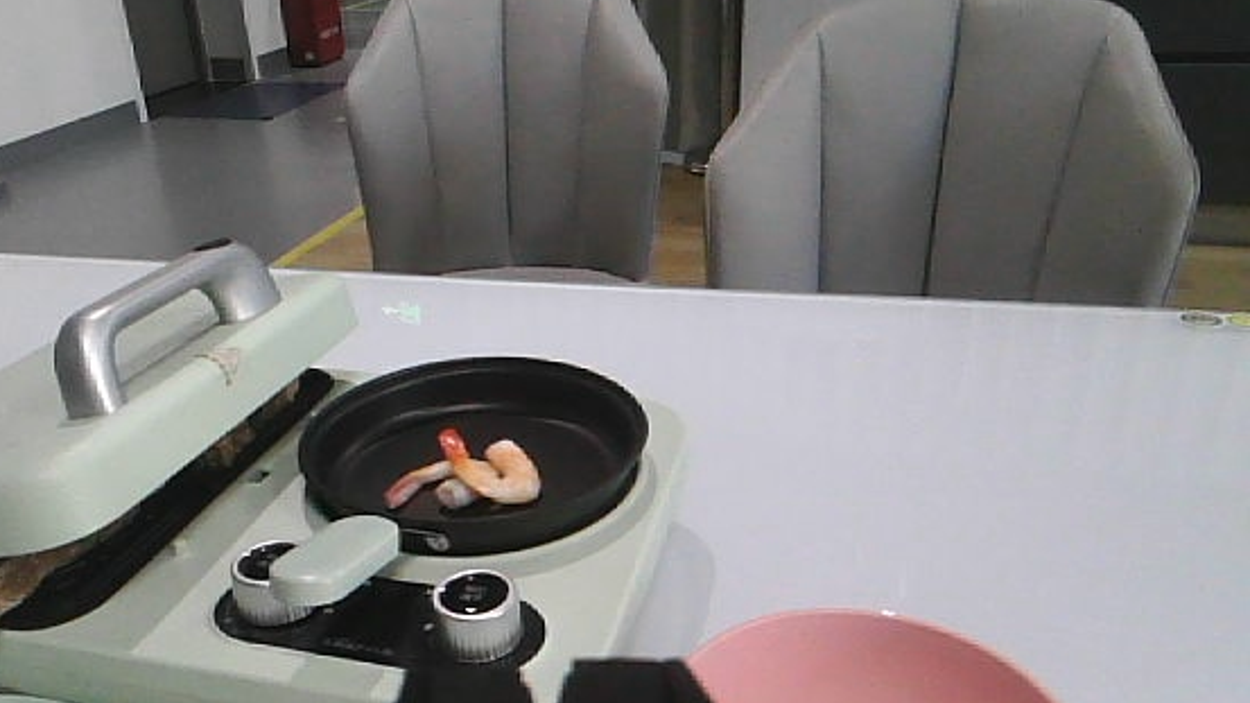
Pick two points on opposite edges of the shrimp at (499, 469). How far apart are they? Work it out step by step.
True size ≈ 4.3 cm
Edges: (447, 459), (538, 478)
Size in the image = √((538 − 447)² + (478 − 459)²) = 93 px
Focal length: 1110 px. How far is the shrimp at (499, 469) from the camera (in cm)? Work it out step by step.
Distance from the camera = focal length × true size ÷ size in the image = 1110 × 4.3 ÷ 93 = 51.3 cm
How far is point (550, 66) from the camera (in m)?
1.72
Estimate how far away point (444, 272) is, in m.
1.83
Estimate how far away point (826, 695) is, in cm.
42.9
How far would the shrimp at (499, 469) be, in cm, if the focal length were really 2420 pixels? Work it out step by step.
Distance from the camera = focal length × true size ÷ size in the image = 2420 × 4.3 ÷ 93 = 111.9 cm
